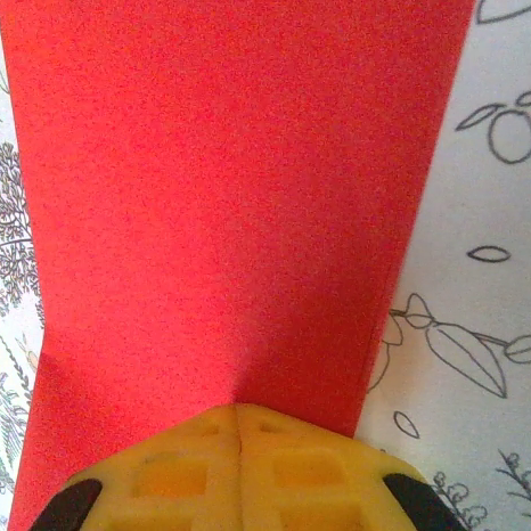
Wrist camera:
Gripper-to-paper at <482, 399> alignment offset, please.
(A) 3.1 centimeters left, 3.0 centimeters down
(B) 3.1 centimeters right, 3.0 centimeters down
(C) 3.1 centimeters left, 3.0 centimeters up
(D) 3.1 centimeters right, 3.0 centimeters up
D
